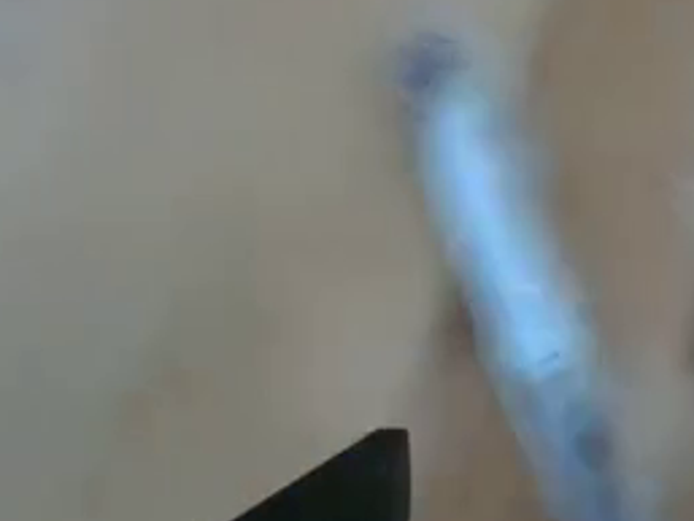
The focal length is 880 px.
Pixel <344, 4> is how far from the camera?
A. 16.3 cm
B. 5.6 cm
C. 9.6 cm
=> A
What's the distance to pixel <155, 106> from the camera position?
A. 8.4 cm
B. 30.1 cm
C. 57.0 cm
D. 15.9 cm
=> D
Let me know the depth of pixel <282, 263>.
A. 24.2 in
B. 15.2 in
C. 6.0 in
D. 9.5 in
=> C
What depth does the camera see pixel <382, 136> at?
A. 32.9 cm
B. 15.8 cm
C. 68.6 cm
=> B
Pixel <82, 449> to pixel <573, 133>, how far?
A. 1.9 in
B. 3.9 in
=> B
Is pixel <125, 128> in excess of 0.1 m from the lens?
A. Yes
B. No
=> A
